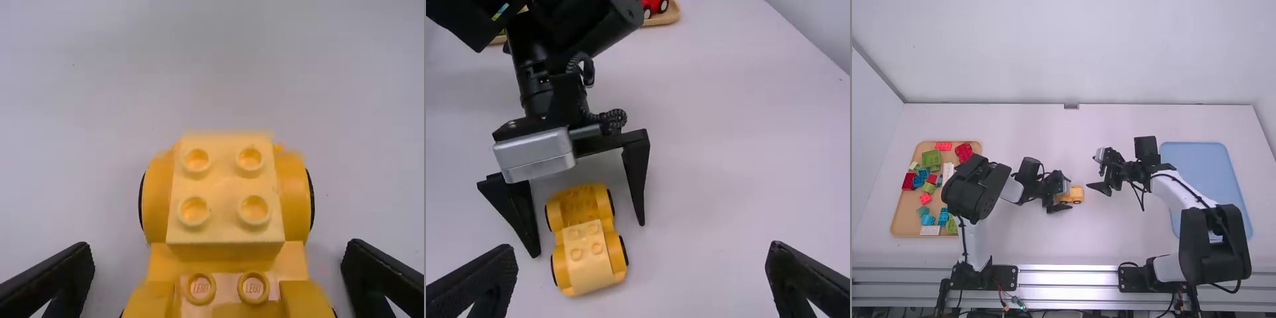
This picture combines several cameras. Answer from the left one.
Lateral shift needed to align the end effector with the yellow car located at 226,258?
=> Right by 0.2 centimeters.
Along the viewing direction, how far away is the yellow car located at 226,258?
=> 7.7 centimeters.
